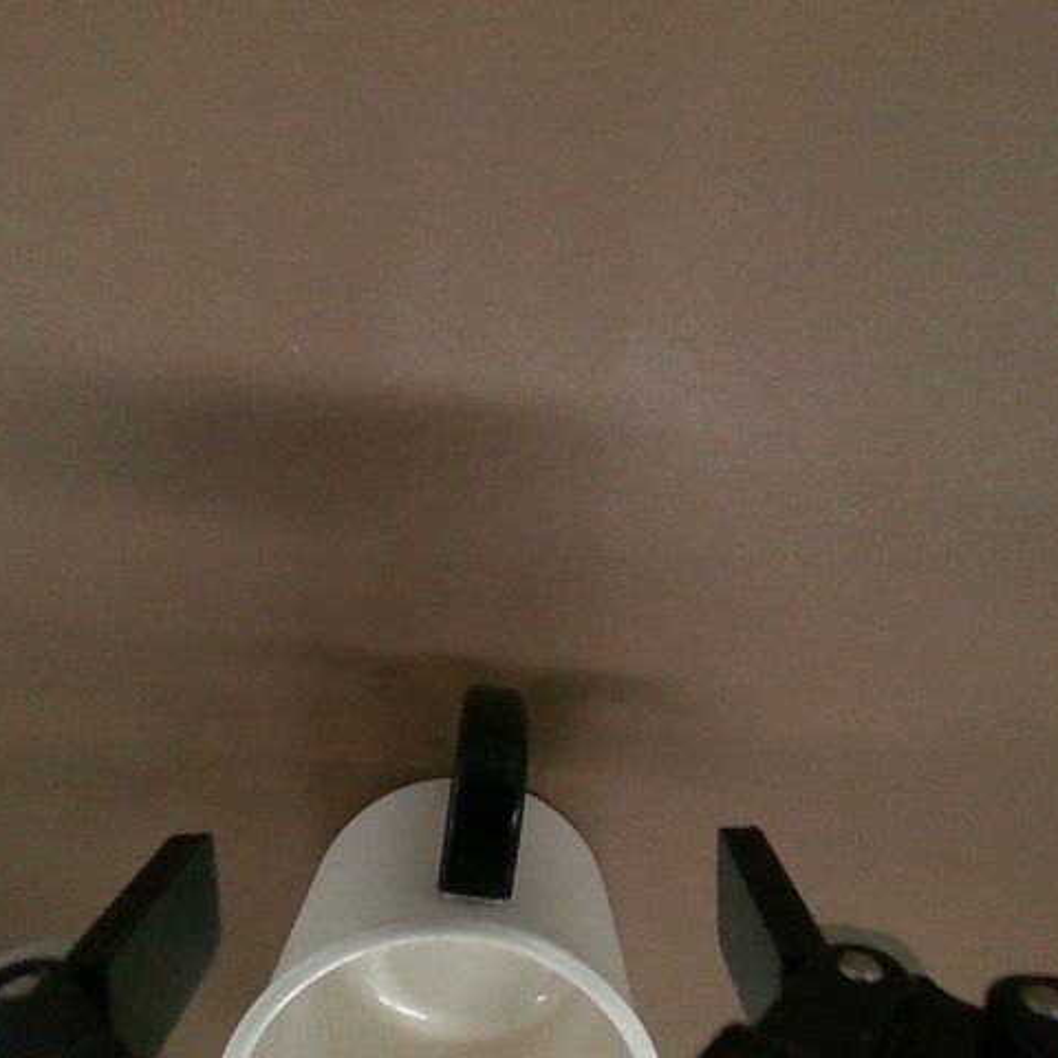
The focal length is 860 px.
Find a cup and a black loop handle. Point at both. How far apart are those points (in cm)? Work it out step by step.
Cup: pixel (411, 924), depth: about 17.8 cm
Black loop handle: pixel (492, 739), depth: about 18.4 cm
Gap in the image plane: about 4.1 cm
Depth gap = 18.4 - 17.8 = 0.6 cm
Distance = sqrt(gap in the image plane^2 + depth gap^2) = sqrt(4.1^2 + 0.6^2) = 4.1 cm
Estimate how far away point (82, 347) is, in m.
0.240
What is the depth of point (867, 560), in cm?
25.2
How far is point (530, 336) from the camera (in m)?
0.242
